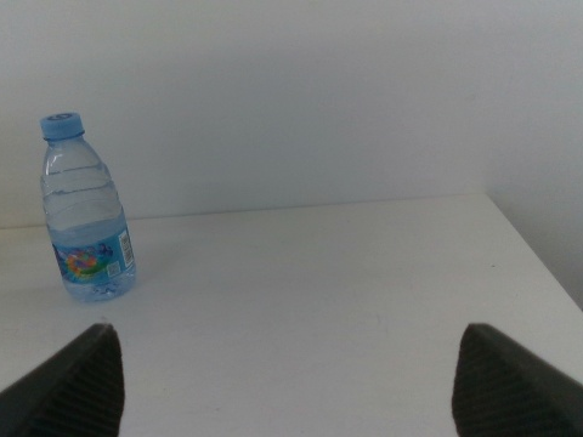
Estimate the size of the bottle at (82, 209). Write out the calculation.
Actual span ~ 16.8 cm
Opposite edges: (59, 114), (105, 299)
Span in the image = sqrt((105 - 59)**2 + (299 - 114)**2) = 191 px
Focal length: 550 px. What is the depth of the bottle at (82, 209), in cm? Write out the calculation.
Distance from the camera = focal length * actual span / span in the image = 550 * 16.8 / 191 = 48.4 cm
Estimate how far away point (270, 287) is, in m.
0.502
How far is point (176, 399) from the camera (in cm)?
37.7
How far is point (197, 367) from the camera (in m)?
0.406
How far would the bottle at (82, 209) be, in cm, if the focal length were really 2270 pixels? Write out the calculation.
Distance from the camera = focal length * actual span / span in the image = 2270 * 16.8 / 191 = 199.7 cm
